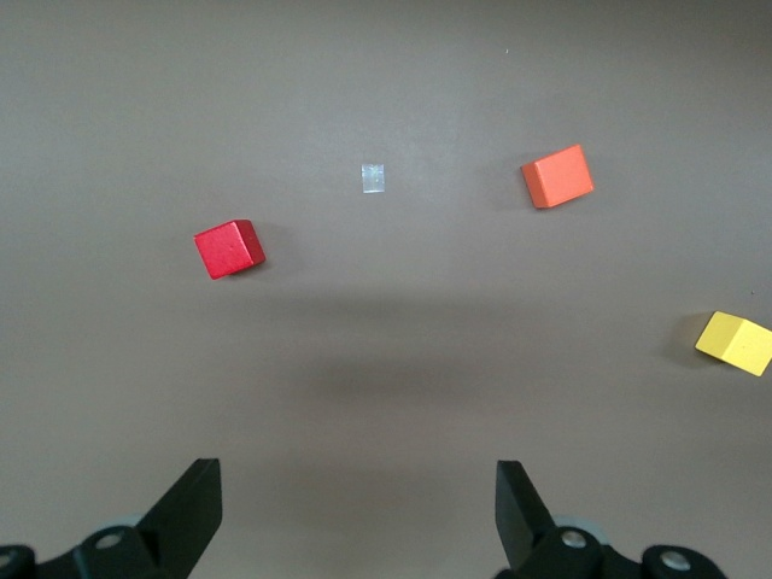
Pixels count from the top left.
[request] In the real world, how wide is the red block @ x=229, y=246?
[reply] 6.0 cm
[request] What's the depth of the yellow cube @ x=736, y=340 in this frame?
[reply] 49.5 cm
